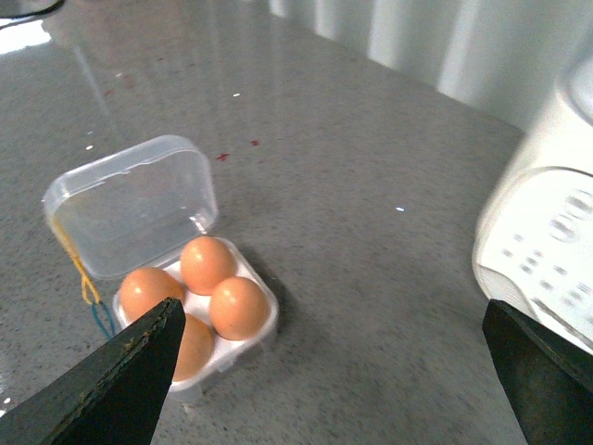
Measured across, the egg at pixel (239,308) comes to 1.6 inches.
